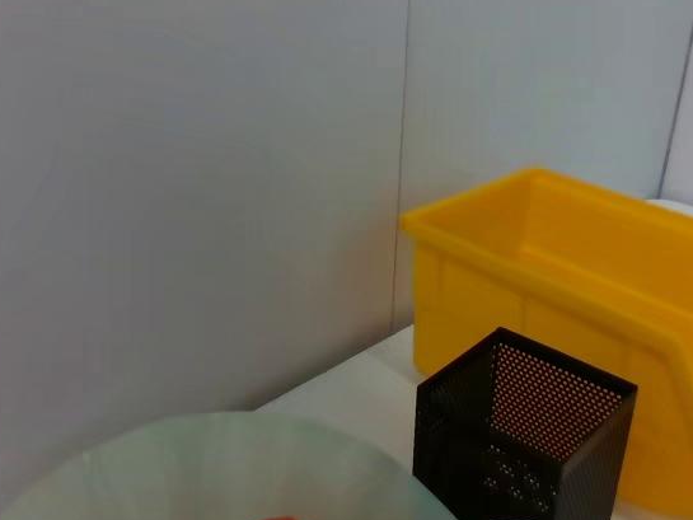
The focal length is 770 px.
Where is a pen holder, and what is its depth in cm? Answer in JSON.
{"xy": [518, 446], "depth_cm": 31.4}
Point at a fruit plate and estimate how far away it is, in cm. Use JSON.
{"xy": [226, 473], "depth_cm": 40.3}
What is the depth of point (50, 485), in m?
0.372
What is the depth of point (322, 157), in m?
0.487
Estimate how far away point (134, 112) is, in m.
0.389
